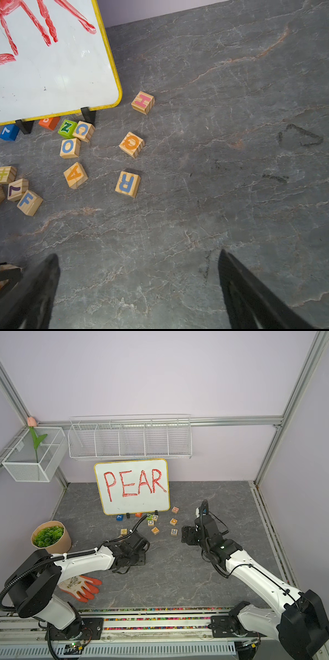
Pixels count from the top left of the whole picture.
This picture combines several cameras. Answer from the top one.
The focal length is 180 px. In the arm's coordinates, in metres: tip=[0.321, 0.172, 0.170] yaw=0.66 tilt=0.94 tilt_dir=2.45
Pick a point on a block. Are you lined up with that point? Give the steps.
Block: at (76, 175)
Going straight down, the gripper lands at: (174, 258)
Offset right in the picture ~ -0.148 m
Offset up in the picture ~ 0.112 m
Picture right, in the arm's axes = (cos(yaw), sin(yaw)) = (cos(0.66), sin(0.66)) = (0.790, 0.613)
Picture up, in the arm's axes = (-sin(yaw), cos(yaw)) = (-0.613, 0.790)
Move = offset right * picture right + offset up * picture up = -0.148 * (0.790, 0.613) + 0.112 * (-0.613, 0.790) = (-0.186, -0.002) m
New position = tip + move = (0.321, 0.172) + (-0.186, -0.002) = (0.135, 0.170) m
Distance to move = sqrt((-0.186)**2 + (-0.002)**2) = 0.186 m
Lined up (within 0.02 m)? 0.186 >= 0.02, so no
